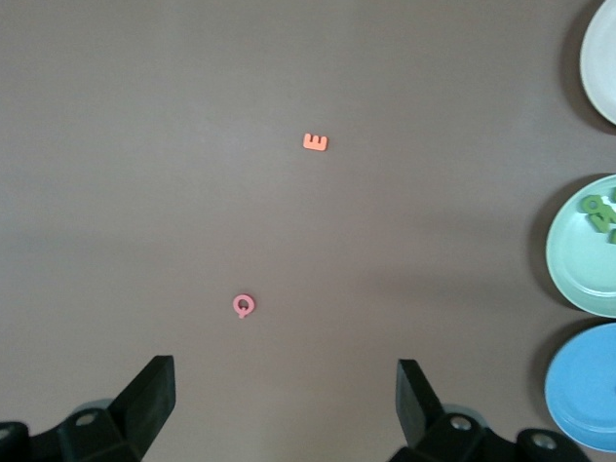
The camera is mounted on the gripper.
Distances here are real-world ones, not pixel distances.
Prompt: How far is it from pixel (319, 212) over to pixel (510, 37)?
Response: ~13.7 in.

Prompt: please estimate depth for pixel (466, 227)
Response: ~21.3 in.

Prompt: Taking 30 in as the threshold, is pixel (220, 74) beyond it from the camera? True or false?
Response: False.

